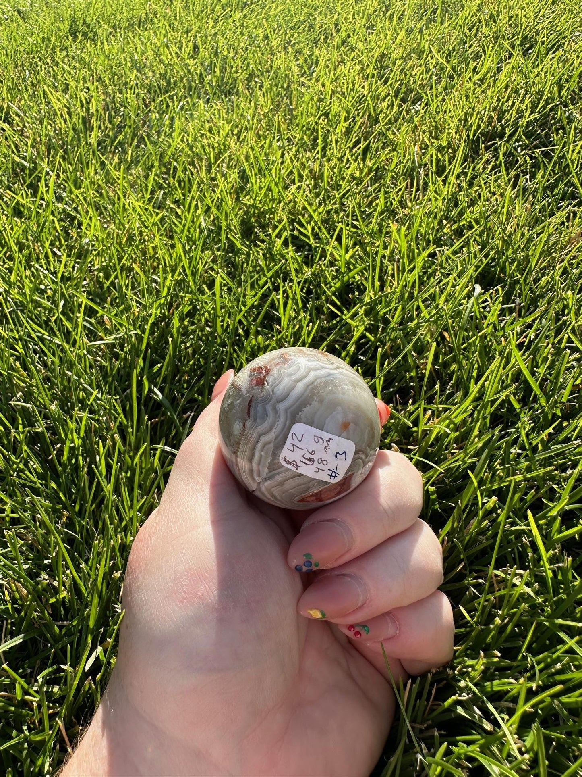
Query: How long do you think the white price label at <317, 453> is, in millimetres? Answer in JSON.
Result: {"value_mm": 20}
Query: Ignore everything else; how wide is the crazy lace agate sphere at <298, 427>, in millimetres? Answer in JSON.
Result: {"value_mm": 48}
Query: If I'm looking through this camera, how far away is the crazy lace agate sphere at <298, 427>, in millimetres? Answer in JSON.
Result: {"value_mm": 287}
